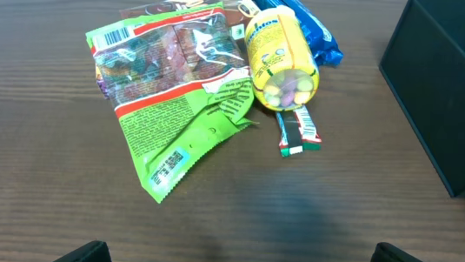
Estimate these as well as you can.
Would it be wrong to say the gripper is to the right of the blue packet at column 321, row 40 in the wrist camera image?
yes

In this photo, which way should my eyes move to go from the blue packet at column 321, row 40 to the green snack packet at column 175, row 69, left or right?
left

